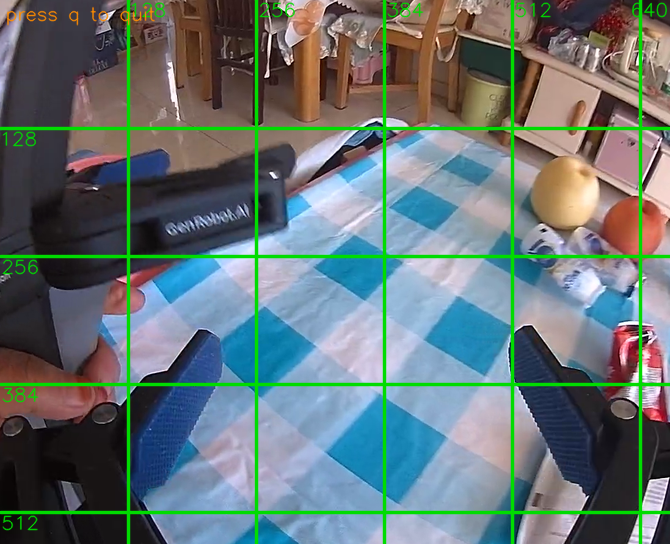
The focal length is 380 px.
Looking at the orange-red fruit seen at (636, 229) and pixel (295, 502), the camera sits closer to pixel (295, 502).
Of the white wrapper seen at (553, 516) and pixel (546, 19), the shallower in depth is the white wrapper seen at (553, 516).
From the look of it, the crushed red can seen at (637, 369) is 21.3 centimetres from the camera.
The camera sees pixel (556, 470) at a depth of 18.5 centimetres.
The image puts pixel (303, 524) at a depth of 18.5 centimetres.
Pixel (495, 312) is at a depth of 29.5 centimetres.
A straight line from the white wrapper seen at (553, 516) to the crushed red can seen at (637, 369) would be 13.4 centimetres long.
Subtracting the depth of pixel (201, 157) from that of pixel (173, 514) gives -114.3 centimetres.
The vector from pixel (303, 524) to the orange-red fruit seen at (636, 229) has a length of 40.5 centimetres.
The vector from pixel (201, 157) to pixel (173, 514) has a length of 134.3 centimetres.
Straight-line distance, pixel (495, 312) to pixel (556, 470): 14.5 centimetres.
